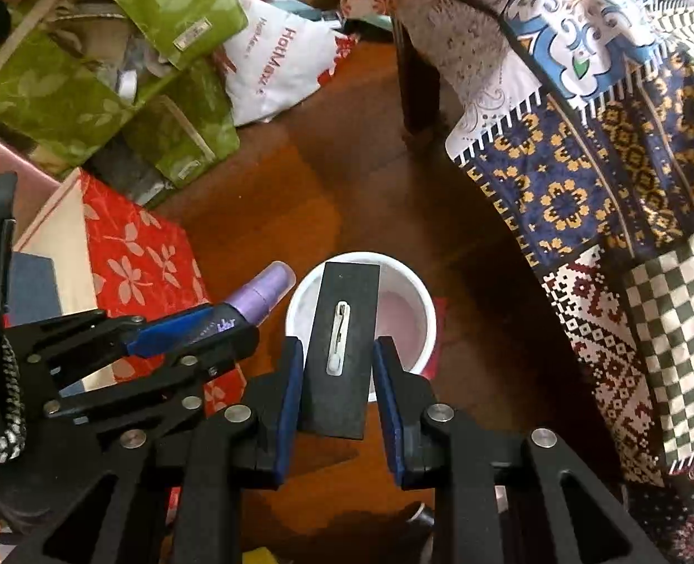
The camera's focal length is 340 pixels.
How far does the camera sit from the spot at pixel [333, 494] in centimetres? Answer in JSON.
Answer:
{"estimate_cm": 55.6}
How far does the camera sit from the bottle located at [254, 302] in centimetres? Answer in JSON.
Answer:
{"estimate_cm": 17.9}
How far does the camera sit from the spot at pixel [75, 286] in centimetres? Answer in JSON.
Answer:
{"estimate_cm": 35.6}
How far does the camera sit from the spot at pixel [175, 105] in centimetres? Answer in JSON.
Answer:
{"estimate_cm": 54.3}
